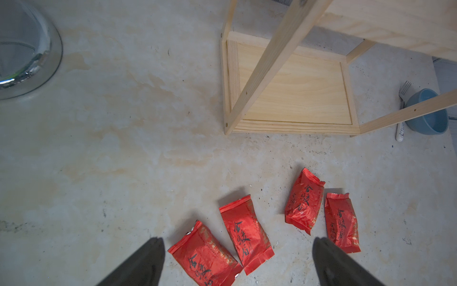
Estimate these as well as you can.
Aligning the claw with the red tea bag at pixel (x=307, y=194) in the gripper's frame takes 12.6cm to the right and 9.8cm down.
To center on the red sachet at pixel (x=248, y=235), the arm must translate right.
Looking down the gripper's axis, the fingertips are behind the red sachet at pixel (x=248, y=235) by 10.2cm.
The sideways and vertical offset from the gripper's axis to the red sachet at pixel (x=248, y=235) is 2.2cm to the right and 13.0cm down.
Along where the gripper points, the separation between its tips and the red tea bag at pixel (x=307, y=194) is 15.3cm.
